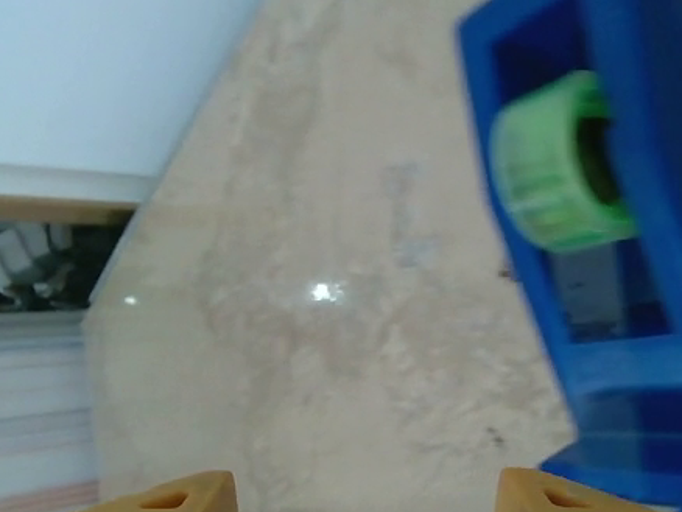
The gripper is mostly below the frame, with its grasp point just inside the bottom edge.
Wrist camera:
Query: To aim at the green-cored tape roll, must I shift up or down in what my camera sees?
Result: To point right at the green-cored tape roll, the image-frame shift for the gripper is up.
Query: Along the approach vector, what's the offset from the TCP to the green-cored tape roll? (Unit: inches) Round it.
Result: The remaining forward travel before the fingers are even with the green-cored tape roll is 3 in.
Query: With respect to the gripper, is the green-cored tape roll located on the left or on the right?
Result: With respect to the fingers, the green-cored tape roll is located on the right.
